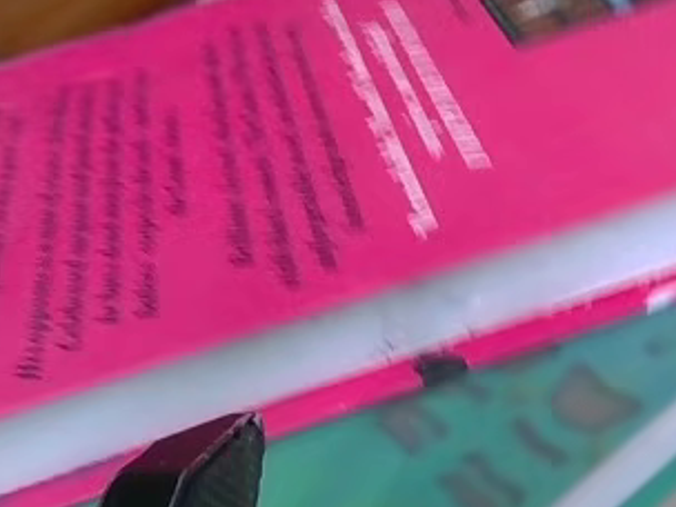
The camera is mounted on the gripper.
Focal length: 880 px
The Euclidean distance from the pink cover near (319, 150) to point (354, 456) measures 66 mm.
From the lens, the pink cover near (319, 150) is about 190 mm away.
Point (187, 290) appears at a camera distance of 167 mm.
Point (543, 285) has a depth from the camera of 164 mm.
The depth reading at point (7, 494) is 171 mm.
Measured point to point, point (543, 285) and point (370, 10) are 98 mm apart.
